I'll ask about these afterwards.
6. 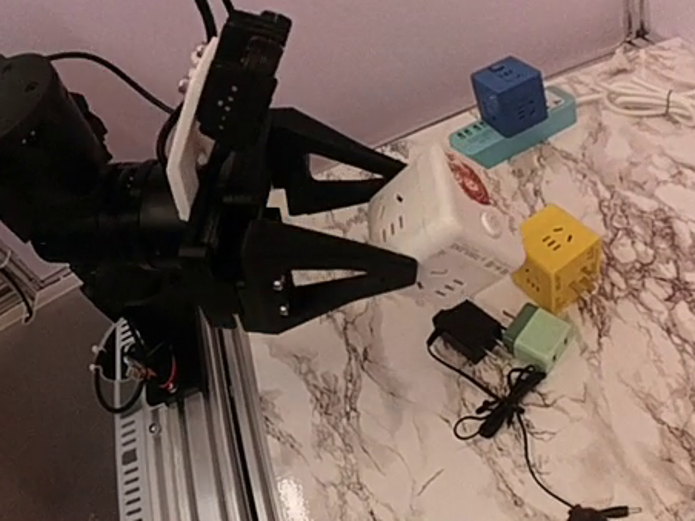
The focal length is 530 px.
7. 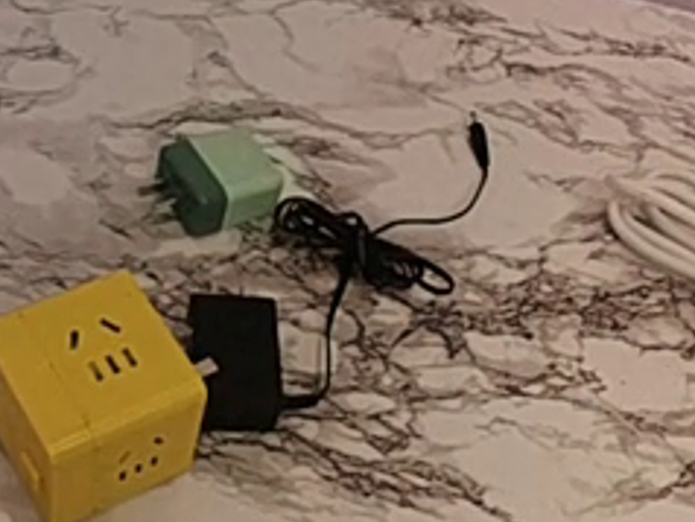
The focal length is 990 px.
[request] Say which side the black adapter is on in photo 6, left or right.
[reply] right
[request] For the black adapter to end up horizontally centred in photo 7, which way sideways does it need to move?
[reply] right
